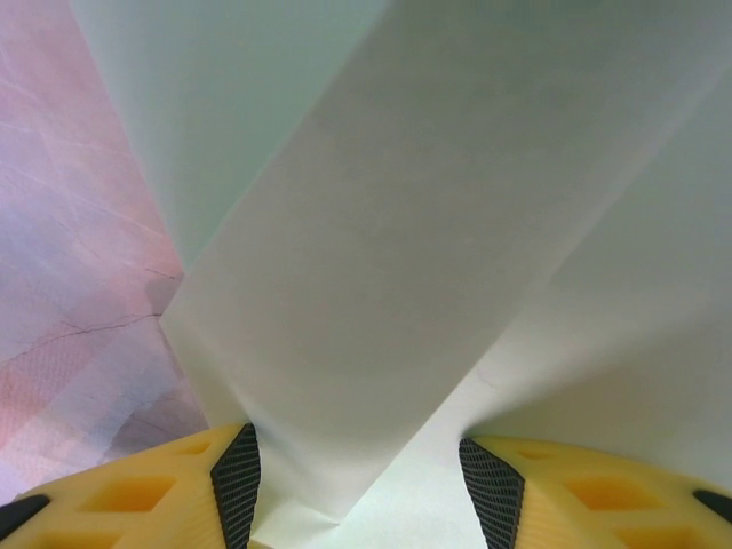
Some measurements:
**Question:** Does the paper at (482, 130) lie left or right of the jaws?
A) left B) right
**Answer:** B

